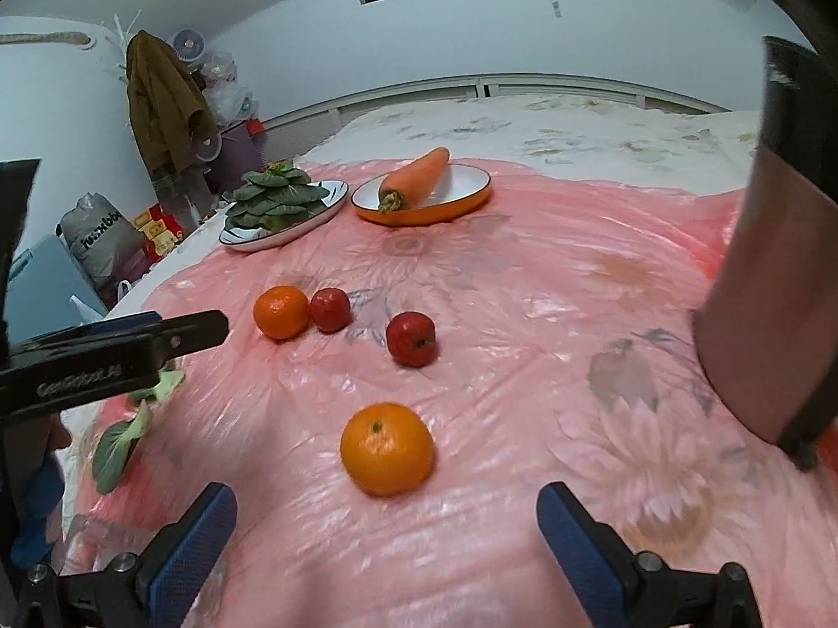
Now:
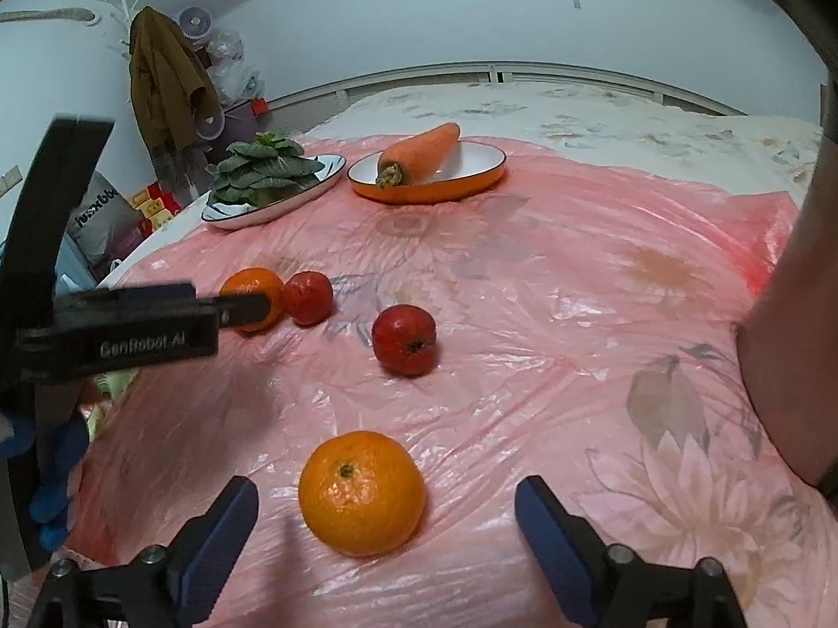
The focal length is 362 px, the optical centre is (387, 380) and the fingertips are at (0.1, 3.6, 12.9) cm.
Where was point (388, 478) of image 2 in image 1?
[408, 431]
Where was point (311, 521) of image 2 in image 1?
[352, 466]
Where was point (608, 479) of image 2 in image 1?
[571, 431]
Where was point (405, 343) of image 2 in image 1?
[412, 341]
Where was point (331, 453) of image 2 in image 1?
[364, 417]
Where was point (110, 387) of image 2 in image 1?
[156, 392]
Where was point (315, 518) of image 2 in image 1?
[356, 462]
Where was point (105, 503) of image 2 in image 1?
[158, 486]
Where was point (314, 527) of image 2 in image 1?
[354, 471]
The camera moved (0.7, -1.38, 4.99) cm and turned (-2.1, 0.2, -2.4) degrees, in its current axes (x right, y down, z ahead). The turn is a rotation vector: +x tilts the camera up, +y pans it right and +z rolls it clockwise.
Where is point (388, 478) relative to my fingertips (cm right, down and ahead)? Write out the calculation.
Same point in image 1: (408, 431)
Lens distortion: small
Corrected for the turn = (408, 431) rotated by (2.1, -0.2, 2.4) degrees = (405, 418)
Shift in y = 418 - 478 = -60 px
Pixels from centre = 418 - 380 = 38 px
Depth = (focal length * move down - pixels from centre * move ahead) / shift = (362 * (-1.38) - 38 * 4.99) / (-60) = (-499.56 - 189.62) / (-60) = -689.18 / (-60) = 11.5 cm
Right of the camera = (x - centre x) * depth / focal length = (388 - 387) * 11.5 / 362 = 0.0 cm
Down from the camera = (y - centre y) * depth / focal length = (478 - 380) * 11.5 / 362 = 3.1 cm
From the fingertips = (right, down, depth) - fingertips = (0.0, 3.1, 11.5) - (0.1, 3.6, 12.9) = (-0.1, -0.5, -1.4) cm
Between the fingers? yes
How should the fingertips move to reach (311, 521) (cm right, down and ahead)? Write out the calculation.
Same point in image 1: (352, 466)
Lens distortion: too large to triangulate
Estimated depth ~ 11.1 cm
Right of the camera ~ -2.5 cm
Down from the camera ~ 4.7 cm
From the fingertips = (right, down, depth) - fingertips = (-2.5, 4.7, 11.1) - (0.1, 3.6, 12.9) = (-2.6, 1.1, -1.8) cm
Between the fingers? maybe
